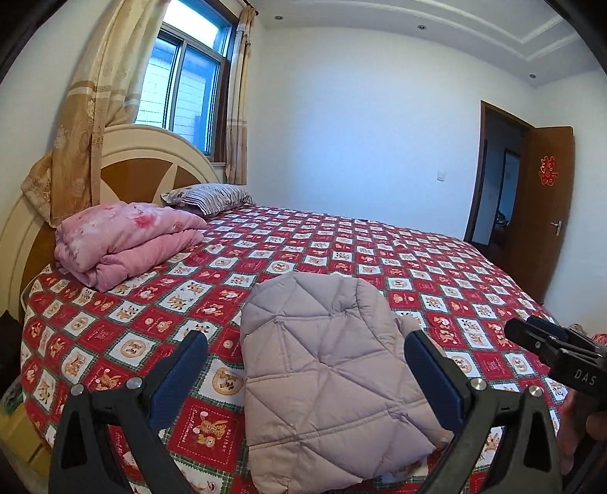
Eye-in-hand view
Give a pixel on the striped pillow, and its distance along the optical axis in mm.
x=209, y=198, 1187mm
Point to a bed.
x=437, y=275
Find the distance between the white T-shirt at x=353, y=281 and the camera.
white T-shirt not visible
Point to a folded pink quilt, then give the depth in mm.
x=123, y=239, 524mm
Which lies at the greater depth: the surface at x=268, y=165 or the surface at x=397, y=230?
the surface at x=268, y=165
